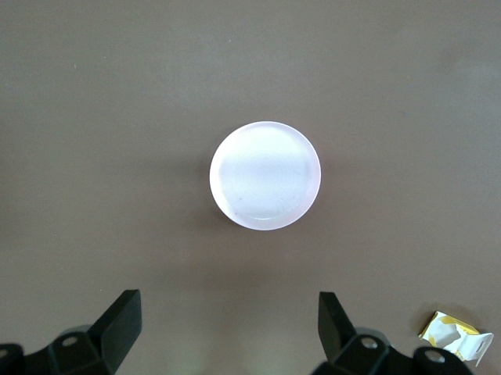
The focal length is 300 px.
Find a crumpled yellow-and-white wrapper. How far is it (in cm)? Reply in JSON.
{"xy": [455, 333], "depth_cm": 60.1}
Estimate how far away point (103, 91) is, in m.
0.48
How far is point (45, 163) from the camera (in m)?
0.50
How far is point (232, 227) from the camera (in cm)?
54.3
